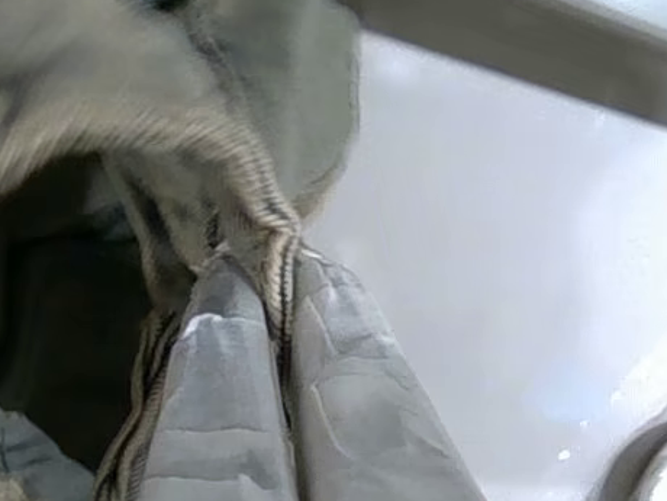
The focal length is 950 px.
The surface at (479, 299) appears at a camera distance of 50.9 cm.
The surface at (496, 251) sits 50.1 cm from the camera.
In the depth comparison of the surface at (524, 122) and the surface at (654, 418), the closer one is the surface at (524, 122).
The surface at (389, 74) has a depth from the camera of 43.7 cm.
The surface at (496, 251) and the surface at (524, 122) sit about 6.7 cm from each other.
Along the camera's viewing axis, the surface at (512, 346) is 53.1 cm out.
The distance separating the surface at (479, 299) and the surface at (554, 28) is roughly 13.9 cm.
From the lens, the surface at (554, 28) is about 46.0 cm away.
